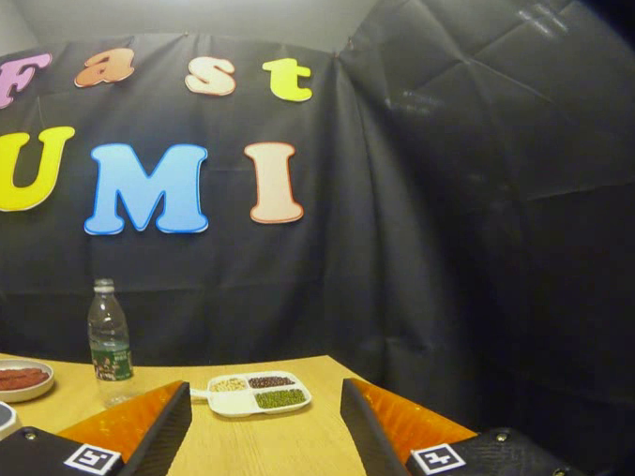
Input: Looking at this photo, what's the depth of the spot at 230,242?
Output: 31.2 inches.
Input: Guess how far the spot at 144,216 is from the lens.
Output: 28.2 inches.
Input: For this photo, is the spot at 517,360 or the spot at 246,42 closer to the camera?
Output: The spot at 517,360.
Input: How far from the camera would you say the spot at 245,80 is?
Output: 35.2 inches.
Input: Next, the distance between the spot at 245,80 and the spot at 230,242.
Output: 25.2 inches.
